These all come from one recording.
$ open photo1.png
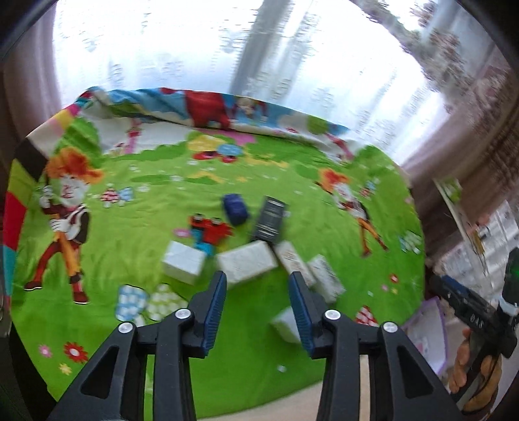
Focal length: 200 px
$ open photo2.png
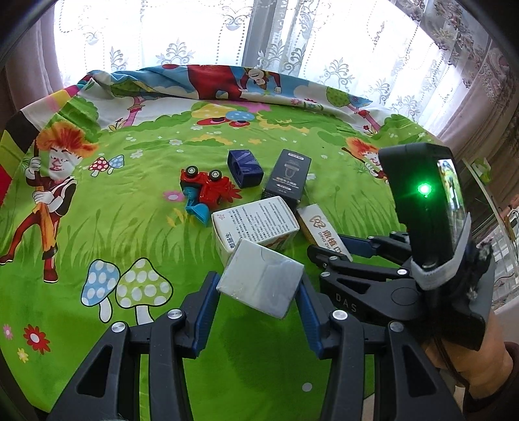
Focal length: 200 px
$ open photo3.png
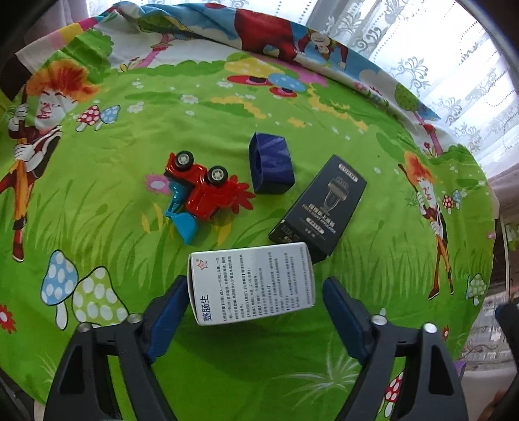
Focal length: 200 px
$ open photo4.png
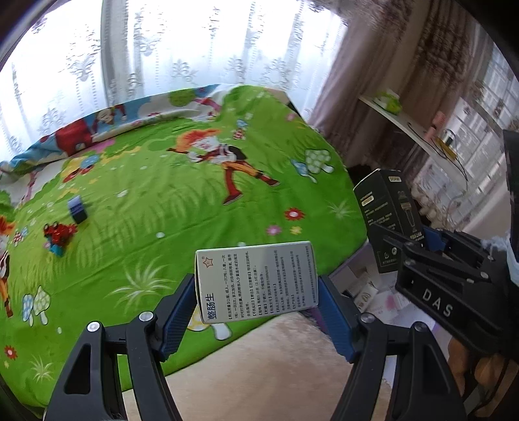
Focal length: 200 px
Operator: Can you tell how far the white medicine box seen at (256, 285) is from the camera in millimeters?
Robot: 100
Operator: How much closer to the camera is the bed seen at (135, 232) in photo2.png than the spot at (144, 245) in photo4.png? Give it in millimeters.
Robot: 73
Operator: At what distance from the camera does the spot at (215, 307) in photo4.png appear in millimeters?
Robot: 92
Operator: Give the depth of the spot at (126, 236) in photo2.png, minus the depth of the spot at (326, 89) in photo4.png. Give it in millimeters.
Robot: -566
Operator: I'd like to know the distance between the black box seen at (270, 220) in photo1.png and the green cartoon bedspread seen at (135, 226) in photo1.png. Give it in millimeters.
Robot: 205
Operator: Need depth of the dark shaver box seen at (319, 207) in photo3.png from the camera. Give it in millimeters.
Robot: 128
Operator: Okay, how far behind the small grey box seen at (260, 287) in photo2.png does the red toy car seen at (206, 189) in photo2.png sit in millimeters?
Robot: 93
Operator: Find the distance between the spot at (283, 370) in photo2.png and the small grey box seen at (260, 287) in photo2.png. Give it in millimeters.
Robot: 102
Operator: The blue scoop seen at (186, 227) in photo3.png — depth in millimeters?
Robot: 127
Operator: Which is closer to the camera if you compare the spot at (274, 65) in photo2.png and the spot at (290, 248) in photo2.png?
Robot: spot at (290, 248) in photo2.png
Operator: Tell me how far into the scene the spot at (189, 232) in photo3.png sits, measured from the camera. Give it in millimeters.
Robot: 127
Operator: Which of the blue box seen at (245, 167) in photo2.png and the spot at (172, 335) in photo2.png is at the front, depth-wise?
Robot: spot at (172, 335) in photo2.png
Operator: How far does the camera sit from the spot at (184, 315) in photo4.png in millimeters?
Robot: 89
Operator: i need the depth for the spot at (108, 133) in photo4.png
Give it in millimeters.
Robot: 385
